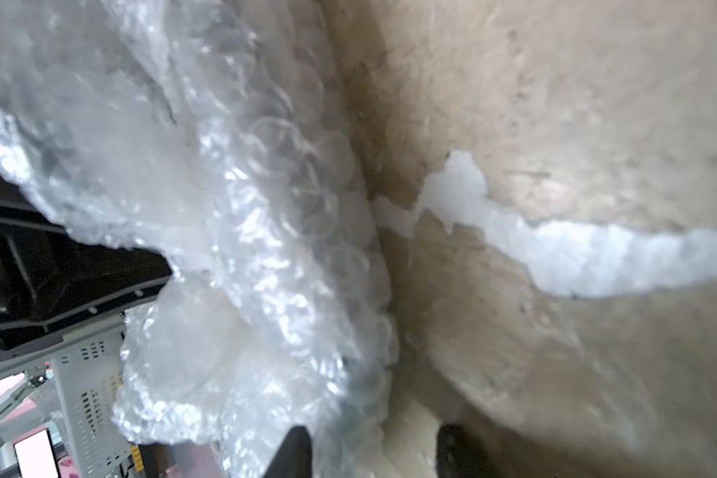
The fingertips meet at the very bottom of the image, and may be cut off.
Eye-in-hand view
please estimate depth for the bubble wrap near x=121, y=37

Approx. 3.1 inches

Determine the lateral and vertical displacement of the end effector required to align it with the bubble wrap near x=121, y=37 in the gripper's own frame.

Left by 1.7 inches, up by 2.9 inches

